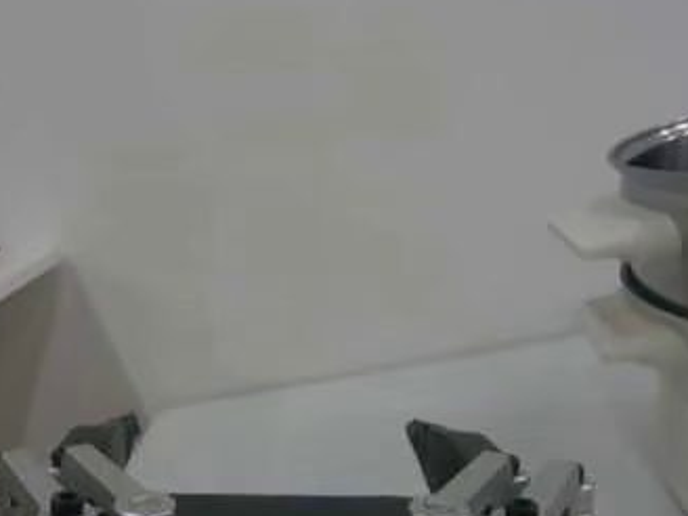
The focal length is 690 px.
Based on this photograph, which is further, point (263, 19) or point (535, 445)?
point (263, 19)

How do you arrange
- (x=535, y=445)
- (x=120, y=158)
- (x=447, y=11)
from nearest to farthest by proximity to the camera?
(x=535, y=445)
(x=447, y=11)
(x=120, y=158)

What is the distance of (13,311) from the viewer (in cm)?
74.6

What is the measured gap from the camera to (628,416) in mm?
560

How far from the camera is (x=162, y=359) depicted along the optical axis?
751 millimetres

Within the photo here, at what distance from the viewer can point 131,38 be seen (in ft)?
2.196

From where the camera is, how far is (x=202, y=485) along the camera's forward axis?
1.931 ft

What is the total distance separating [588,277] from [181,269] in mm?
409

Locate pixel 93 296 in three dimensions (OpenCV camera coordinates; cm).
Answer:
(-27.9, 4.3, 73.7)

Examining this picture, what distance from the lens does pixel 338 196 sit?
27.48 inches

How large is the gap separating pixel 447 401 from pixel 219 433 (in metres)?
0.223

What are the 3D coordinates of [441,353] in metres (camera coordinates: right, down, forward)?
(0.097, 0.098, 0.731)

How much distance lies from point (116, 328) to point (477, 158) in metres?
0.421

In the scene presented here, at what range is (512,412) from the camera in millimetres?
600

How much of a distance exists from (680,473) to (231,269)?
1.453 ft

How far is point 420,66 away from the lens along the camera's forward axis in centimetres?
66.5

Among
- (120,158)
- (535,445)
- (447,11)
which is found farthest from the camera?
(120,158)

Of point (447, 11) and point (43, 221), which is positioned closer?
point (447, 11)

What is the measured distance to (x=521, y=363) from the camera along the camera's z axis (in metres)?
0.679

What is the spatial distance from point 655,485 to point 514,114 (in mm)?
345

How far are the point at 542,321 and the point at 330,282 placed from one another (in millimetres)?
214

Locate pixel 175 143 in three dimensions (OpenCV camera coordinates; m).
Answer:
(-0.174, -0.117, 0.693)
